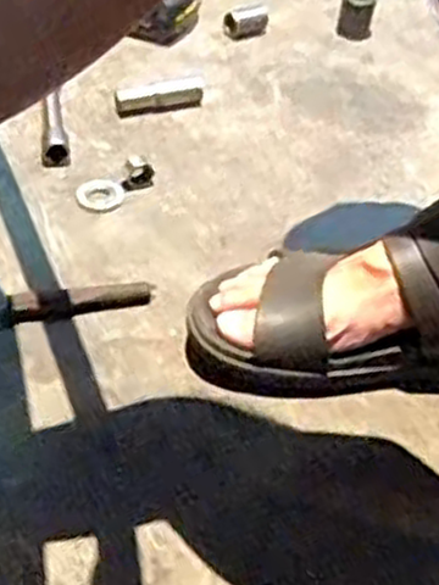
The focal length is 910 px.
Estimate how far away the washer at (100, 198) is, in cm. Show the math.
Endpoints: (74, 195), (126, 195)
Physical size ~ 4.1 cm
Size in pixels = 126 - 74 = 52 px
Depth = focal length * physical size / size in pixels = 910 * 4.1 / 52 = 71.7 cm
